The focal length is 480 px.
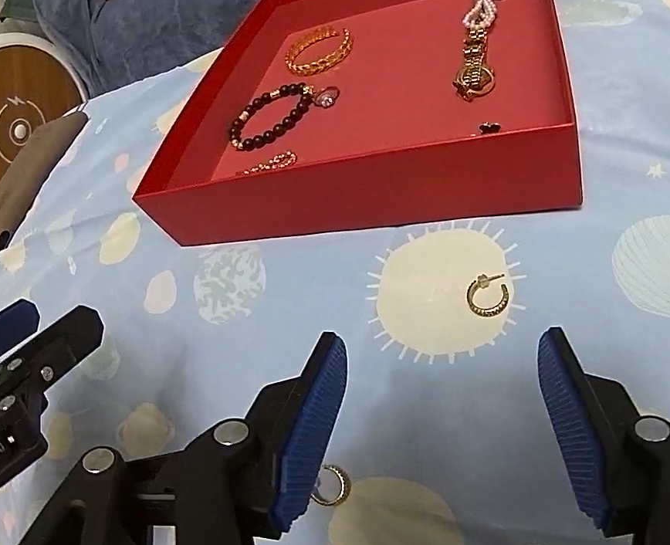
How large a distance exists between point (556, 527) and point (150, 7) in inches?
45.69

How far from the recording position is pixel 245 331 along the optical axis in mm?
238

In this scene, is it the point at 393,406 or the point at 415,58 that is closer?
the point at 393,406

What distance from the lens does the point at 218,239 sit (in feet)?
0.906

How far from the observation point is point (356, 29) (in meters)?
0.356

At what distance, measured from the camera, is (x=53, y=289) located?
0.351 metres

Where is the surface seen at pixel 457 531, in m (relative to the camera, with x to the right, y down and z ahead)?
(0.038, 0.094, 0.148)

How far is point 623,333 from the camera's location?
0.155 meters

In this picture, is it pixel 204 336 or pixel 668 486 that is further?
pixel 204 336

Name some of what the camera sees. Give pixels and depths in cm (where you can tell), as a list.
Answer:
- gold hoop earring [489, 294]
- red tray [363, 196]: 21.3 cm

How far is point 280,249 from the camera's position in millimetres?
254

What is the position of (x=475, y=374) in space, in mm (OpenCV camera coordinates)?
(53, 40, 176)

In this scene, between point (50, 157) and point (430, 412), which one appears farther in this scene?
point (50, 157)

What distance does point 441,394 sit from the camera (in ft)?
0.584

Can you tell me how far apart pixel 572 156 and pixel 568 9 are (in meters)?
0.185

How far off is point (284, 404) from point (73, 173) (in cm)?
46.3

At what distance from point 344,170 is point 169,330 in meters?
0.142

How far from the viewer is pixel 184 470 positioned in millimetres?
76
